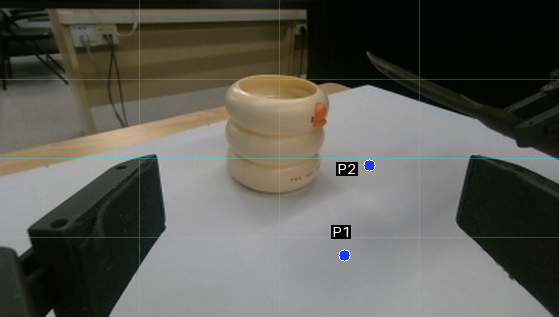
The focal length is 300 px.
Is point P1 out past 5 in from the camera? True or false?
True.
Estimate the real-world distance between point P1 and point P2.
6.2 in.
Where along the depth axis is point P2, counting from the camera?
14.7 in.
